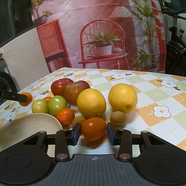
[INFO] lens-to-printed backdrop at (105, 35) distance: 837mm.
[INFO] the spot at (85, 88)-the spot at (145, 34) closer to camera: The spot at (85, 88).
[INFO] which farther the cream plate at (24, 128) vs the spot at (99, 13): The spot at (99, 13).
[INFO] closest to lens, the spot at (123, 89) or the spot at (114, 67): The spot at (123, 89).
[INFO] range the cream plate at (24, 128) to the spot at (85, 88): 176mm.
